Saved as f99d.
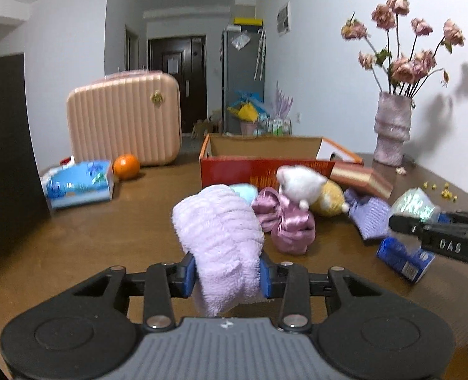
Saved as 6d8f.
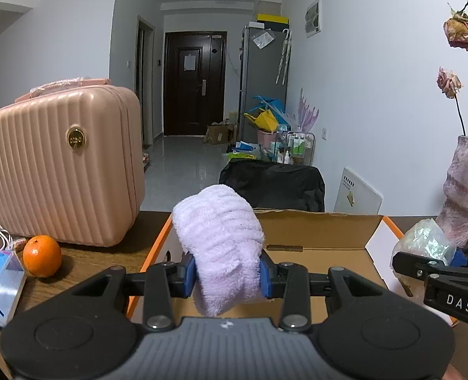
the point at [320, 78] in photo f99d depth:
148.8 cm
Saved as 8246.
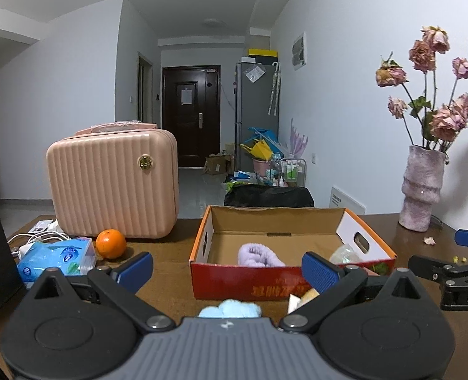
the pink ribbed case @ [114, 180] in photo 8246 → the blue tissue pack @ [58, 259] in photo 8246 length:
19.8 cm
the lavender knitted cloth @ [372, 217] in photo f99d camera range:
30.1 cm
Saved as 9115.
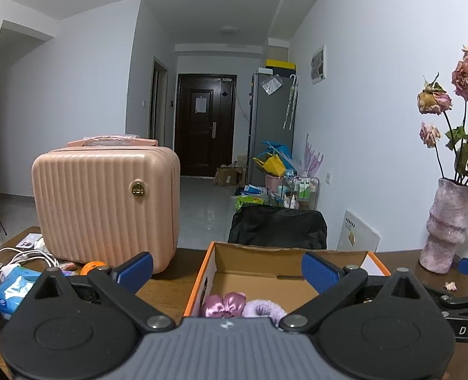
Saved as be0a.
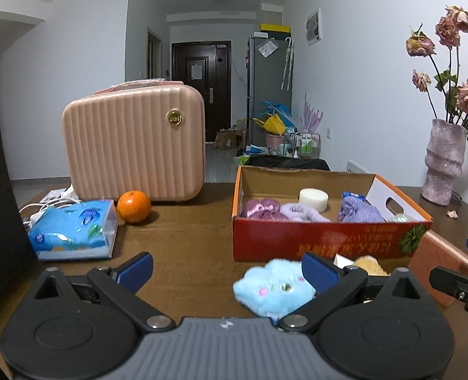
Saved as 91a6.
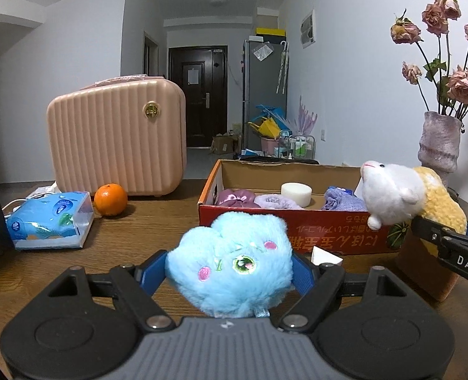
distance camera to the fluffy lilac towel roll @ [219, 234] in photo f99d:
13.5 cm
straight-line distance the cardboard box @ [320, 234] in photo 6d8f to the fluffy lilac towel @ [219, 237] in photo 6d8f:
25.4 cm
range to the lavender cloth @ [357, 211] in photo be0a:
35.4 cm
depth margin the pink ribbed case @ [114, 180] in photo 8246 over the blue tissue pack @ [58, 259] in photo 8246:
13.5 cm
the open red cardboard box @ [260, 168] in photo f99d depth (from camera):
42.0 cm
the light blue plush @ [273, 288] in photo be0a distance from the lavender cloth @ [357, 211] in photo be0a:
22.6 cm
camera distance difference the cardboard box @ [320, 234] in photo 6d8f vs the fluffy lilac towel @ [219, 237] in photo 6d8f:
20.7 cm
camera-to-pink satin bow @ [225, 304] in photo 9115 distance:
28.4 cm
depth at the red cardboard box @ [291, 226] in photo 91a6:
27.1 cm
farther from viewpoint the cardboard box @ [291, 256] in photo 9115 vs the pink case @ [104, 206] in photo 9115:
the cardboard box
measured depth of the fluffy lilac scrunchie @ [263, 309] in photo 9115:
28.5 cm
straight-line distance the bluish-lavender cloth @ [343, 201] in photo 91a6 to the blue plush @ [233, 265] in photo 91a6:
27.5 cm
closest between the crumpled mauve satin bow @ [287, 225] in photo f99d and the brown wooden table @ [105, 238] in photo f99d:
the crumpled mauve satin bow
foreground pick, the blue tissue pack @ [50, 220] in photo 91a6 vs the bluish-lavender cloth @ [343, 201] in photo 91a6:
the blue tissue pack
